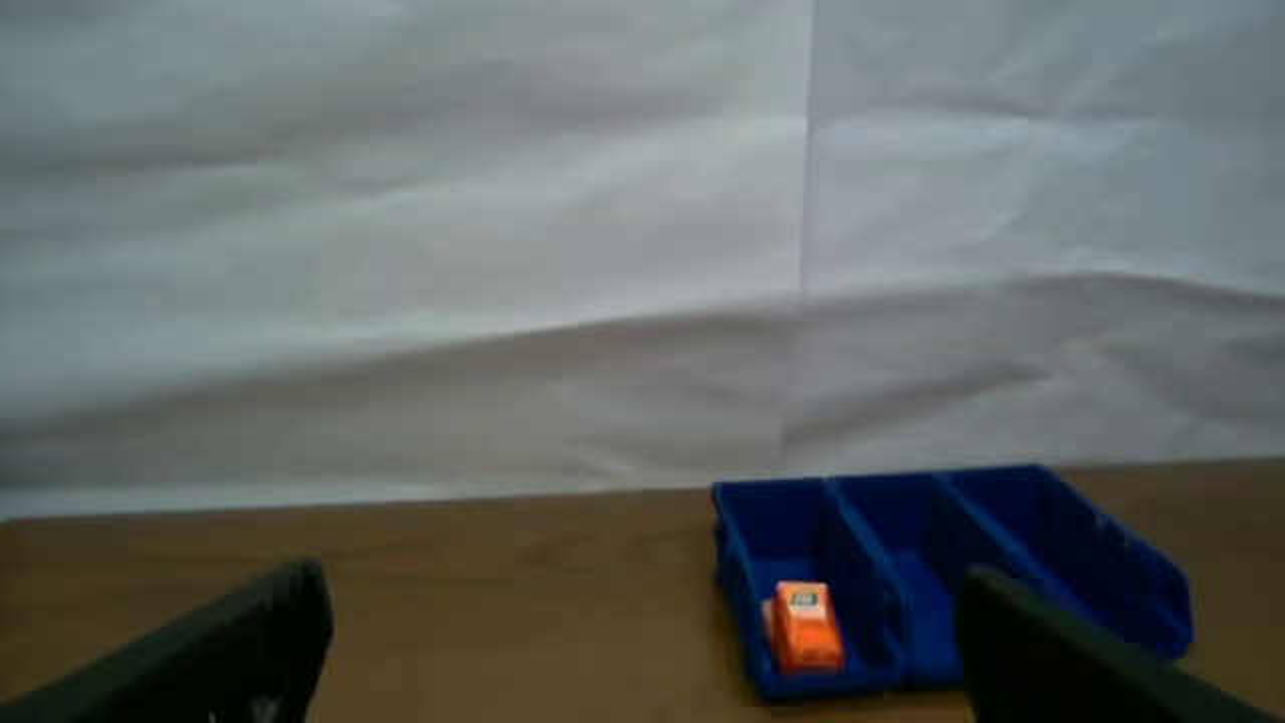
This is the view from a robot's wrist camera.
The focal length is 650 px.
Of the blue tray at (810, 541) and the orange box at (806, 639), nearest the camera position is the orange box.
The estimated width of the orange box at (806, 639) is 4.6 centimetres.
